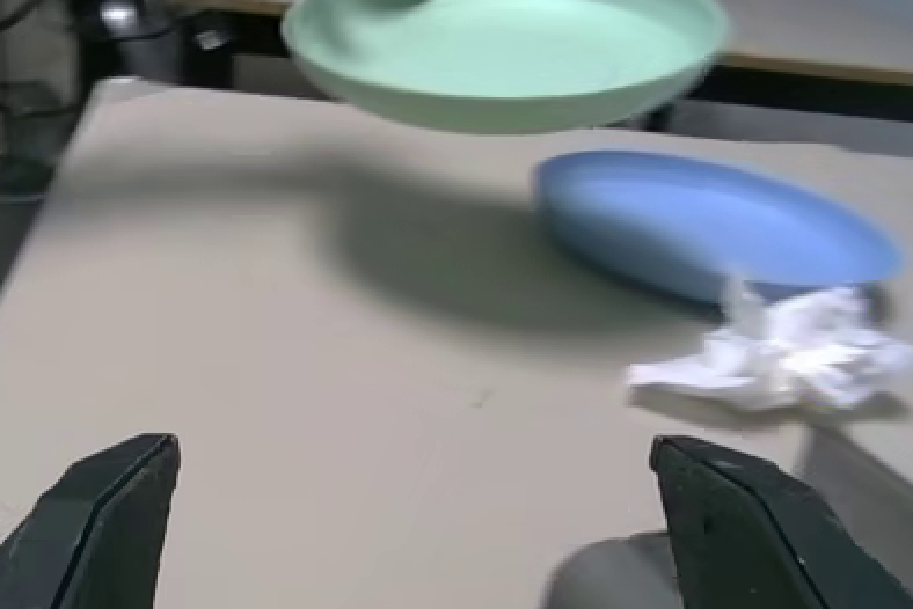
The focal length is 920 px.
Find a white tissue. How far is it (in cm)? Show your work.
Pixel: (809, 350)
Edges: (771, 407), (777, 303)
Size in the image = sqrt((777 - 771)^2 + (407 - 303)^2) = 104 px
Actual size ≈ 4.3 cm
Depth = focal length * actual size / size in the image = 920 * 4.3 / 104 = 38.0 cm
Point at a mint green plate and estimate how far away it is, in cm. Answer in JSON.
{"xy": [515, 42], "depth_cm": 43.8}
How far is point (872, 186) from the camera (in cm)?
67.8
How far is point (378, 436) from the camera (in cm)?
31.0
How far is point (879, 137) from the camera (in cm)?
164.0
